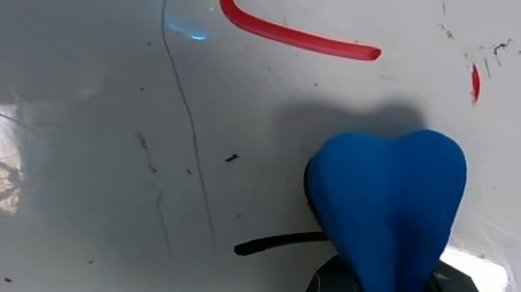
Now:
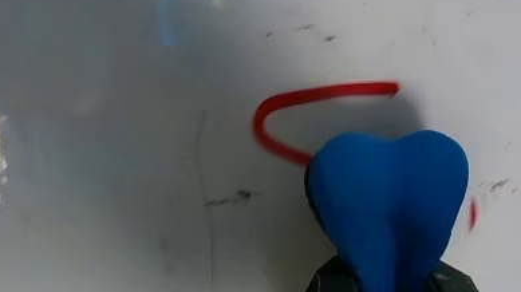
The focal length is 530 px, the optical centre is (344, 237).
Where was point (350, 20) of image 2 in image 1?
out of view
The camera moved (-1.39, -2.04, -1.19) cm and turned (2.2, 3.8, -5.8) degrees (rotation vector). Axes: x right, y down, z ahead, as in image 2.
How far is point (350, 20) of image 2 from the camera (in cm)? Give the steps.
Match in image 1: out of view, so can't triangulate
Depth by eye ≈ 12.3 cm
